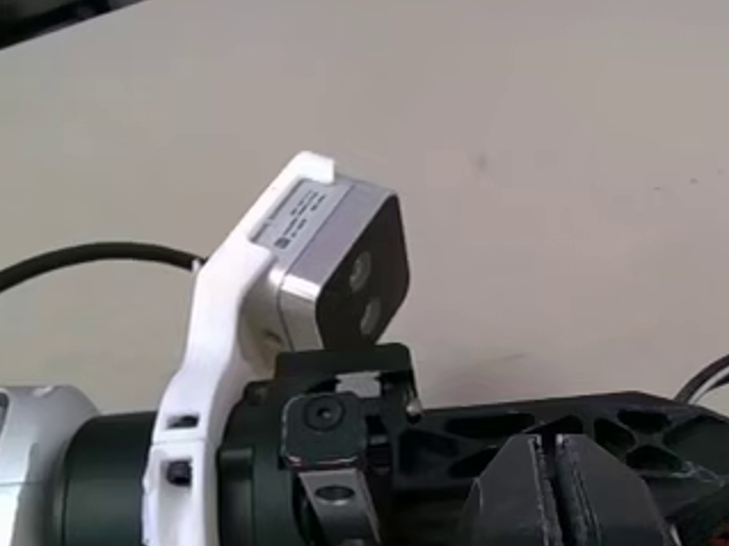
The range from the camera to point (x=391, y=355) is 17.3 cm.
The range from the camera to point (x=17, y=458) is 16.6 cm.
The range from the camera to point (x=204, y=535) is 15.0 cm.
The range from the camera to point (x=494, y=496) is 7.9 cm.
